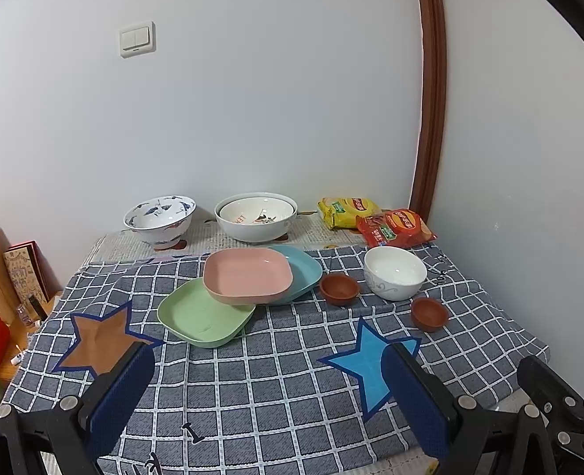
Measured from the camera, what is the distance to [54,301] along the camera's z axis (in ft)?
2.06

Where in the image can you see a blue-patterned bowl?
(159, 220)

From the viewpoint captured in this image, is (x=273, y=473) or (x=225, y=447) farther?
(x=225, y=447)

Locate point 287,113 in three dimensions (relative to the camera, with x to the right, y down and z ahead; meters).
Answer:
(-0.006, -0.323, 0.653)

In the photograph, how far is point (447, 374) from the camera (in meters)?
0.32

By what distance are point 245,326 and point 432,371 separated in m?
0.29

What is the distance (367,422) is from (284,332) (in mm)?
182

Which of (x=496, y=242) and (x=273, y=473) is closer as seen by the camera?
(x=273, y=473)

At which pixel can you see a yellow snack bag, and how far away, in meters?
[345,212], 0.678 meters

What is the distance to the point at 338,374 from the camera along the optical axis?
32.8 cm

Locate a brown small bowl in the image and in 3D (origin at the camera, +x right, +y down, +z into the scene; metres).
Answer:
(339, 288), at (0.086, 0.091, 0.475)

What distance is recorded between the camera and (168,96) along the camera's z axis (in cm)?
55.4

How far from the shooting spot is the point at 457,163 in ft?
2.19

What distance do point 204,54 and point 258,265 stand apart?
523mm

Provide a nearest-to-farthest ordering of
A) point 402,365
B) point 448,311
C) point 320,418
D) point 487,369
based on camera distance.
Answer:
point 402,365, point 320,418, point 487,369, point 448,311

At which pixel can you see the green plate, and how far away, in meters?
(204, 312), 0.413 meters

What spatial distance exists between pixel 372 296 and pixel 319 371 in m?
0.19

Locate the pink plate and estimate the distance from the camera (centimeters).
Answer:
(247, 273), 46.9 centimeters

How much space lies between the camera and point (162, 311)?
0.38 metres

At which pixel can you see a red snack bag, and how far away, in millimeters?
(398,227), 607 millimeters

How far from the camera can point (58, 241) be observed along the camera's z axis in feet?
2.04

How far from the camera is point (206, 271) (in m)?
0.43

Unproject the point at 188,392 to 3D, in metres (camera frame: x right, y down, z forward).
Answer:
(-0.131, 0.196, 0.287)
